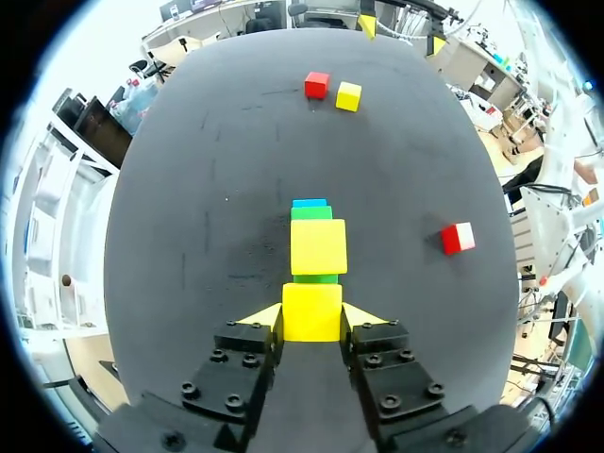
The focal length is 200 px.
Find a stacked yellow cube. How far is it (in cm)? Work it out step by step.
Pixel: (318, 245)
Endpoints: (318, 219), (318, 275)
Size in the image = 275 - 219 = 56 px
True size: about 3.1 cm
Depth = focal length * true size / size in the image = 200 * 3.1 / 56 = 11.1 cm
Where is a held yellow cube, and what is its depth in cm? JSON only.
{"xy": [311, 312], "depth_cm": 10.2}
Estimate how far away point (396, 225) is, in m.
0.207
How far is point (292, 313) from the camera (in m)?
0.102
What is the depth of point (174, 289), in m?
0.182
